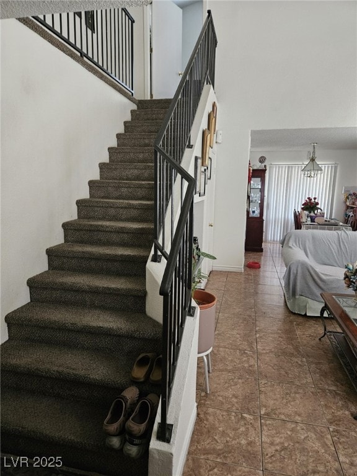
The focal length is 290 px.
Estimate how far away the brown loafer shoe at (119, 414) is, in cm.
155.7
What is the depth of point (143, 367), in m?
1.78
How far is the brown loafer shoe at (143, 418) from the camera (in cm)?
150.4
